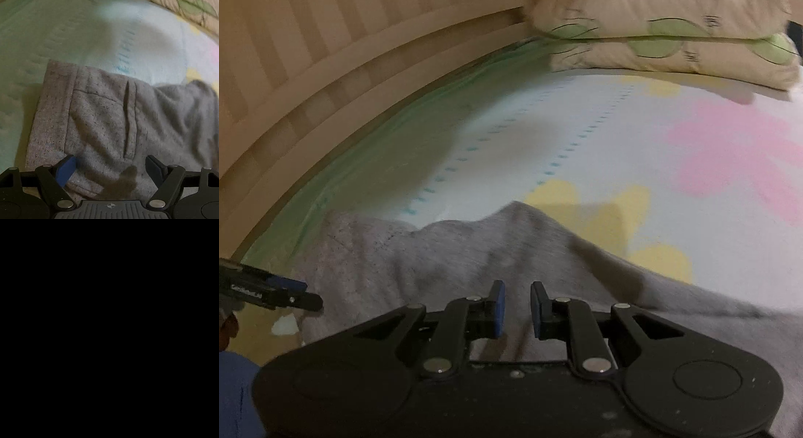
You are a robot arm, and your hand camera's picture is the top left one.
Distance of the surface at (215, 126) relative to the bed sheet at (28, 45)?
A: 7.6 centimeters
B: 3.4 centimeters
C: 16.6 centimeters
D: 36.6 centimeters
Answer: D
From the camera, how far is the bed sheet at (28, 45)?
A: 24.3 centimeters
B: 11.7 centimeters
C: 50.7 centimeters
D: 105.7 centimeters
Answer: A
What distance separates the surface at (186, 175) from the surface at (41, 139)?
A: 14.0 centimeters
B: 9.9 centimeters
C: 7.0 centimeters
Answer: A
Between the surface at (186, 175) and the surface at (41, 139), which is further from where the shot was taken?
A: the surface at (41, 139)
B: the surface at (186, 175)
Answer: A
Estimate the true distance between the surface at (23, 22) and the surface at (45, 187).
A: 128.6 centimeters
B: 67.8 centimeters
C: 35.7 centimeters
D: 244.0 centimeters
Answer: C
